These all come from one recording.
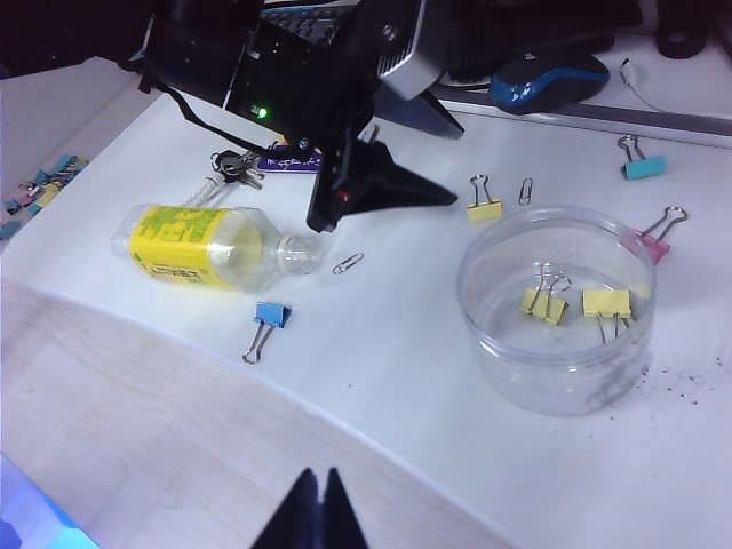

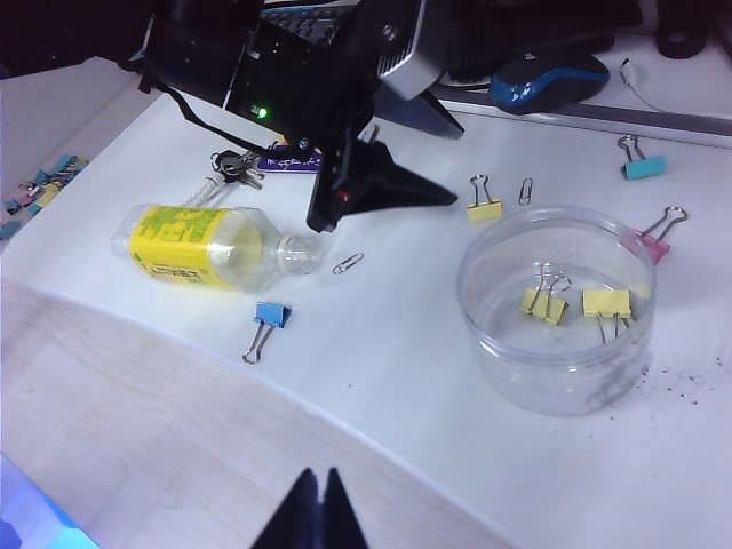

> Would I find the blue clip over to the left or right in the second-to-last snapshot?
right
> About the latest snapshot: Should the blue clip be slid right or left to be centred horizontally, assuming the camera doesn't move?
left
